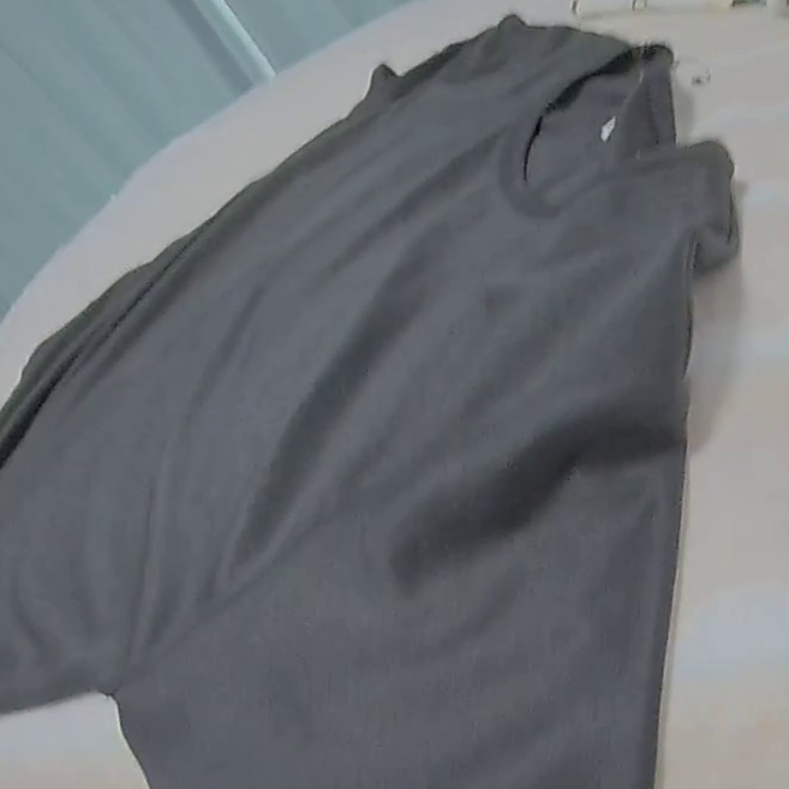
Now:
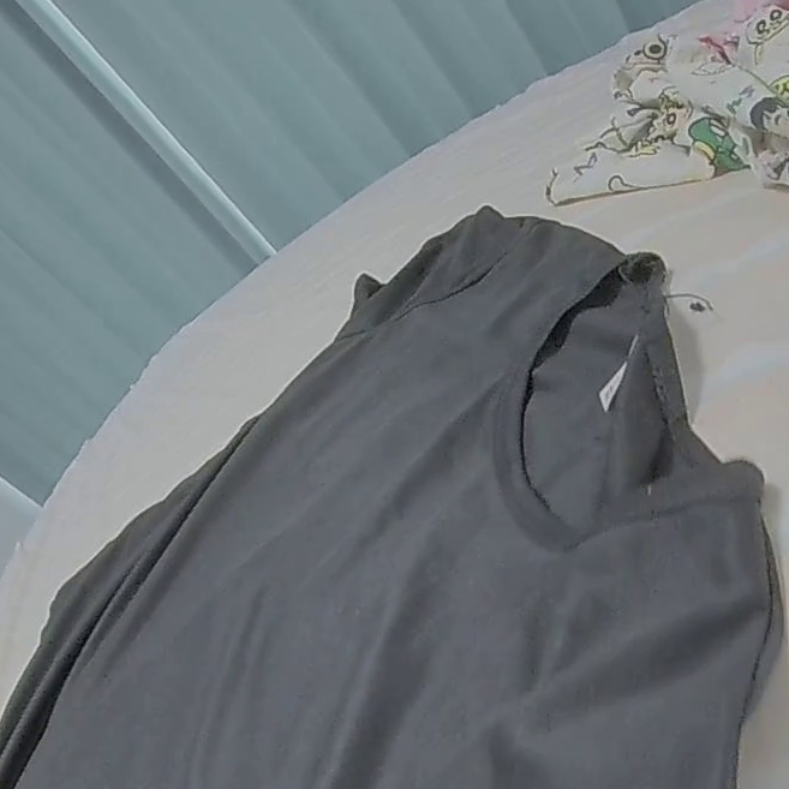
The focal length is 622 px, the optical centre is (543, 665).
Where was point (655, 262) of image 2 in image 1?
[664, 49]
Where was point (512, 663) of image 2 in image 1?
[499, 285]
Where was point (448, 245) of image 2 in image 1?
[469, 46]
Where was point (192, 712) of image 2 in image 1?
[178, 388]
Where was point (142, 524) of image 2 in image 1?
[131, 278]
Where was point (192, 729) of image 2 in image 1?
[177, 399]
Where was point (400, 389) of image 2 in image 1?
[412, 140]
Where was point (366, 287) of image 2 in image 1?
[384, 74]
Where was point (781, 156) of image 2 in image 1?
out of view
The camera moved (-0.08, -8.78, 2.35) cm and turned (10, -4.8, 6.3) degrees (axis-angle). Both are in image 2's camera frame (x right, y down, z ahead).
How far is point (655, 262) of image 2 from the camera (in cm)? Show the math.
Match in image 1: (664, 49)
Lens distortion: too large to triangulate
Estimated depth ≈ 25.2 cm
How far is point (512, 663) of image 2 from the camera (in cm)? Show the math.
Match in image 1: (499, 285)
Lens distortion: too large to triangulate
Estimated depth ≈ 17.9 cm
